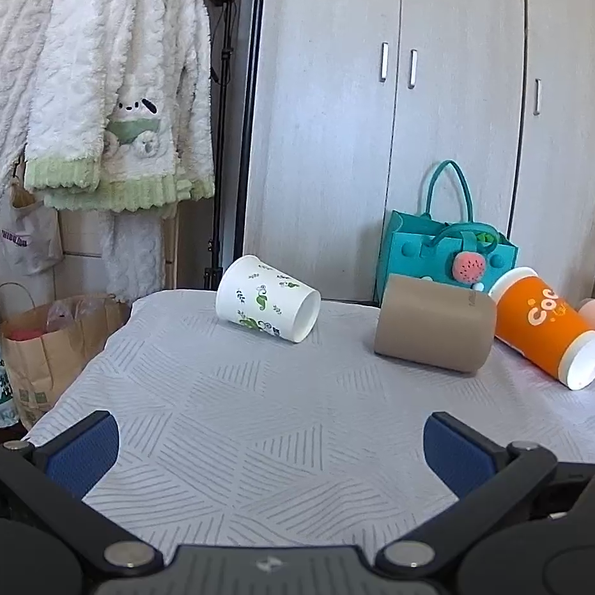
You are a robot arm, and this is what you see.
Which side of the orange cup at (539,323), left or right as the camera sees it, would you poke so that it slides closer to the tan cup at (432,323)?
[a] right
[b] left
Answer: a
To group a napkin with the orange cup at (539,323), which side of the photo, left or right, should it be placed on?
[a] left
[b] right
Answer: b
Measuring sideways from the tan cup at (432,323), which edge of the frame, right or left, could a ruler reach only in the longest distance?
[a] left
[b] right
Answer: a
